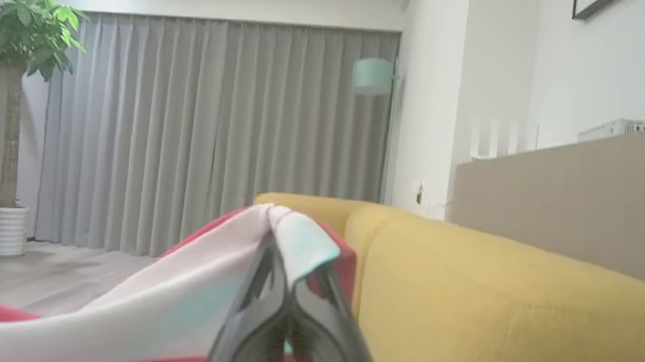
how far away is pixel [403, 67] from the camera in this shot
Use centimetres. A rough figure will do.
Approximately 348 centimetres.
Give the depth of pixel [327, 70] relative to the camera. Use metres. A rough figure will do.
It's 3.86 metres away.
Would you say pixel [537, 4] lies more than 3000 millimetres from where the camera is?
No.
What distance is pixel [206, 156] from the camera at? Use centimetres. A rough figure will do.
Maybe 382 centimetres.
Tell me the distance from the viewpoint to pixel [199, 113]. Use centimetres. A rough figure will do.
Estimated at 383 centimetres.
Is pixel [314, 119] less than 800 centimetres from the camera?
Yes.
